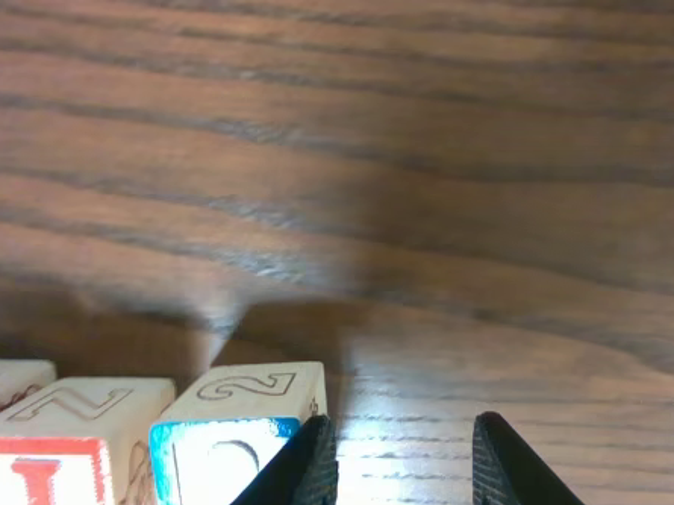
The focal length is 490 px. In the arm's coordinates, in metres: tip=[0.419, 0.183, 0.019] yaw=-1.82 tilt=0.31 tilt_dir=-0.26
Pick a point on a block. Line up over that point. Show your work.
Block: at (55, 460)
Going straight down, the gripper lands at: (398, 395)
Gap right in the image ≈ -0.065 m
Gap up in the image ≈ -0.002 m
Image right, in the arm's axes = (cos(yaw), sin(yaw)) = (cos(-1.82), sin(-1.82)) = (-0.247, -0.969)
Image up, in the arm's axes = (-sin(yaw), cos(yaw)) = (0.969, -0.247)
Move = gap right × image right + gap up × image up = -0.065 × (-0.247, -0.969) + (-0.002) × (0.969, -0.247) = (0.014, 0.063) m
Target = tip + move = (0.419, 0.183) + (0.014, 0.063) = (0.433, 0.246) m
Length of the move = √(0.014² + 0.063²) = 0.065 m
Lined up already (within 0.02 m)? 0.065 ≥ 0.02, so no
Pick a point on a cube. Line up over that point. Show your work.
Cube: at (237, 416)
Going straight down, the gripper lands at: (398, 395)
Gap right in the image ≈ -0.031 m
Gap up in the image ≈ 0.005 m, after correcting for the viewing angle (in raw pixels, the point is below the landing spot)
Image right, in the arm's axes = (cos(yaw), sin(yaw)) = (cos(-1.82), sin(-1.82)) = (-0.247, -0.969)
Image up, in the arm's axes = (-sin(yaw), cos(yaw)) = (0.969, -0.247)
Move = gap right × image right + gap up × image up = -0.031 × (-0.247, -0.969) + 0.005 × (0.969, -0.247) = (0.013, 0.029) m
Target = tip + move = (0.419, 0.183) + (0.013, 0.029) = (0.432, 0.212) m
Length of the move = √(0.013² + 0.029²) = 0.032 m
Lined up already (within 0.02 m)? 0.032 ≥ 0.02, so no
